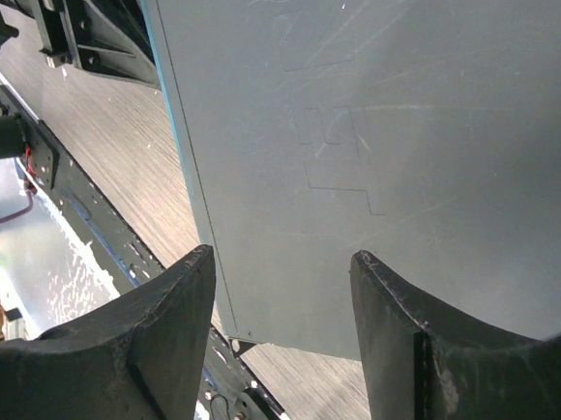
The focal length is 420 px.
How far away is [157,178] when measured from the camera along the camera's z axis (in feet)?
1.43

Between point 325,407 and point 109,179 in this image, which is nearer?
point 325,407

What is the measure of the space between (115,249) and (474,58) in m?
0.48

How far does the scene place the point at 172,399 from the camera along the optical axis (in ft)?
0.32

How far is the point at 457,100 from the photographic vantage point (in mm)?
184

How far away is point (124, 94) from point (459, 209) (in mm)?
371

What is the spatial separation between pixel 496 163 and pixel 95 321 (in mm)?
167

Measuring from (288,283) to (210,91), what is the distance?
0.14 metres

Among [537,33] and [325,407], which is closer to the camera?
[537,33]

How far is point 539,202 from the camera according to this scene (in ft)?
0.56

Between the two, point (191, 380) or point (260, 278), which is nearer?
point (191, 380)

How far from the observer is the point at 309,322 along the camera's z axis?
278mm

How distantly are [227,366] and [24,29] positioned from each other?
51.8 cm

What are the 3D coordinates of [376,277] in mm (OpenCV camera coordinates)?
(25, 18, 109)

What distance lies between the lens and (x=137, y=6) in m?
0.33

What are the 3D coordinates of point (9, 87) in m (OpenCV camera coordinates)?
(-0.423, -0.192, 0.654)

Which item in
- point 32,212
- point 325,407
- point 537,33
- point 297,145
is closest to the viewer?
point 537,33

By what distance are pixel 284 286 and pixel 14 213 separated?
0.62 meters

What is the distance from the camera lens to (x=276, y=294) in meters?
0.29

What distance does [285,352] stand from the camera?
366 millimetres

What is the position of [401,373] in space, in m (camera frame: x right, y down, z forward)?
(0.023, 0.031, 0.079)

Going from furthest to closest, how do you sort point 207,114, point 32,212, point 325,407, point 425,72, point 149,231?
point 32,212, point 149,231, point 325,407, point 207,114, point 425,72

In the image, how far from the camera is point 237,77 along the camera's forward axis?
269mm
